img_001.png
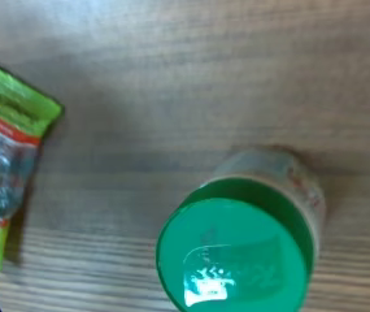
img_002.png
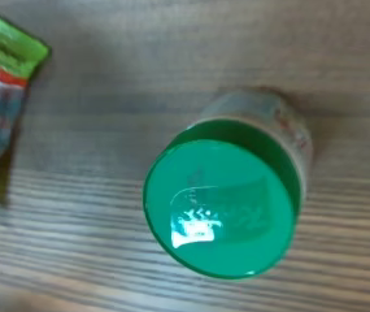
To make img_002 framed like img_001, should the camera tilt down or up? up
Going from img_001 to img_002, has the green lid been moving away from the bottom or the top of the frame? the bottom
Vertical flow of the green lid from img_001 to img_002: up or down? up
